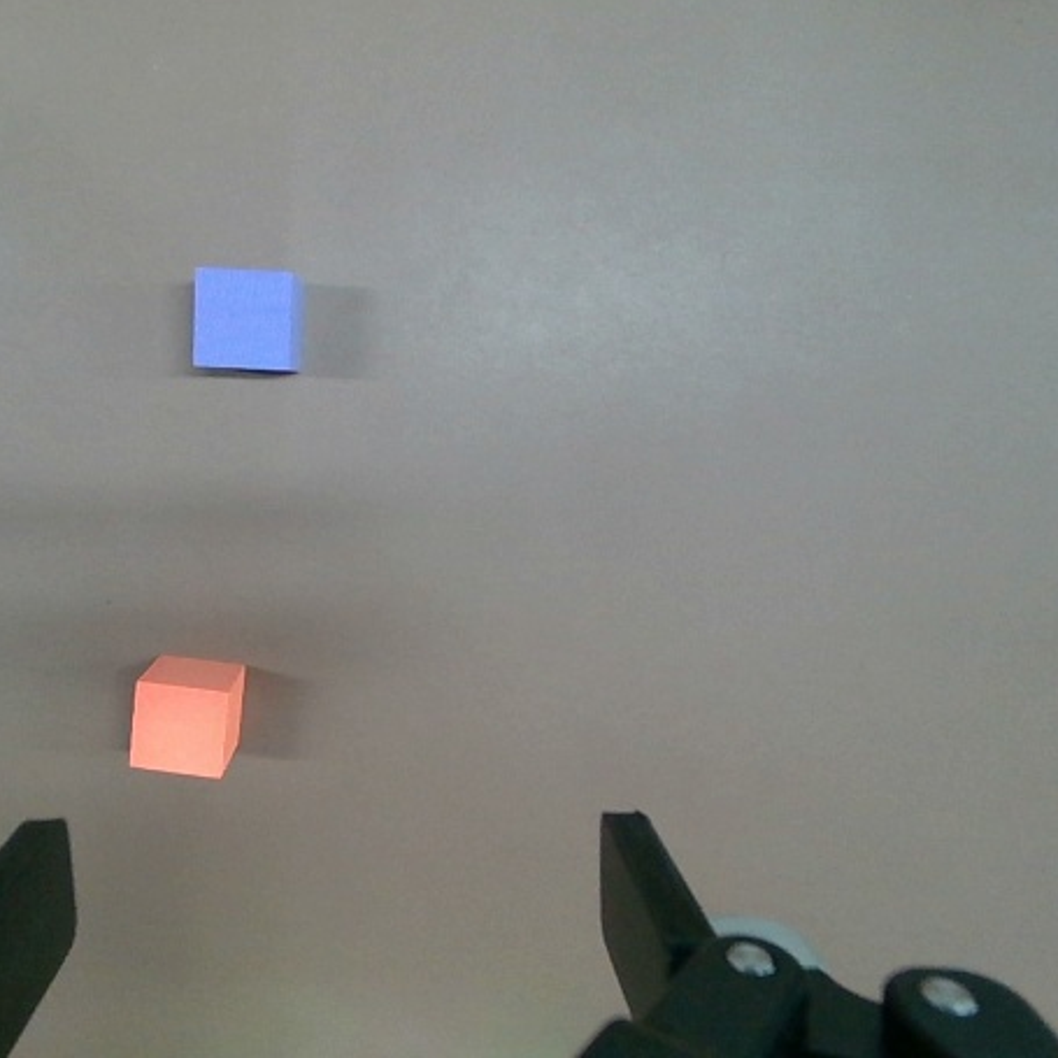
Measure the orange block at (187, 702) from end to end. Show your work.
True span: about 7.9 cm
Edge pixels: (180, 774), (193, 658)
Span in the image = sqrt((193 - 180)^2 + (774 - 658)^2) = 117 px
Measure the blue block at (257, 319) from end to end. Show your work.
True span: about 6.3 cm
Edge pixels: (196, 317), (298, 321)
Span in the image = sqrt((298 - 196)^2 + (321 - 317)^2) = 102 px
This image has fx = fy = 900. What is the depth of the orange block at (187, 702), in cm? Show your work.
Depth = focal length * true span / span in the image = 900 * 7.9 / 117 = 60.8 cm
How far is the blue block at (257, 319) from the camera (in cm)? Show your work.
Depth = focal length * true span / span in the image = 900 * 6.3 / 102 = 55.6 cm
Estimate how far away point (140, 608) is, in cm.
63.9
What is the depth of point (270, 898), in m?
0.671
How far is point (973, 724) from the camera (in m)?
0.637
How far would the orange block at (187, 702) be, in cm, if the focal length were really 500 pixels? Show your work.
Depth = focal length * true span / span in the image = 500 * 7.9 / 117 = 33.8 cm
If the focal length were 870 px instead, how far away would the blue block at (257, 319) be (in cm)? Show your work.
Depth = focal length * true span / span in the image = 870 * 6.3 / 102 = 53.7 cm
